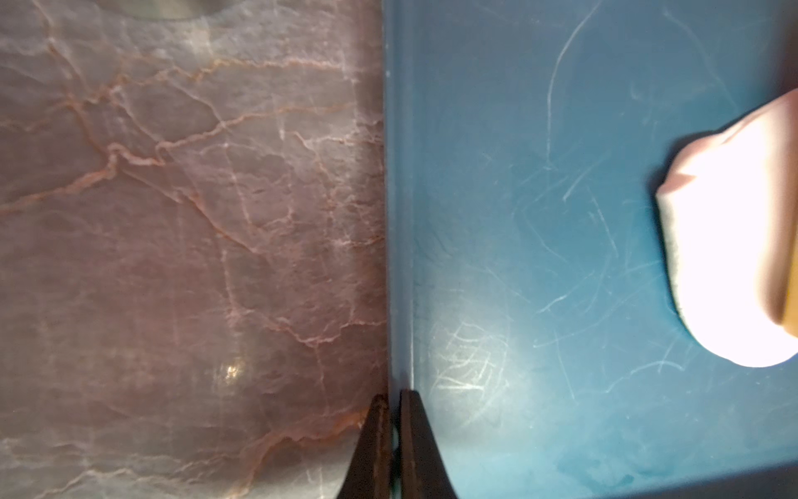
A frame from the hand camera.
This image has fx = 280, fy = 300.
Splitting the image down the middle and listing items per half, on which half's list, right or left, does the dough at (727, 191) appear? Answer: right
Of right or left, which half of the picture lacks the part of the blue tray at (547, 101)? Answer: left
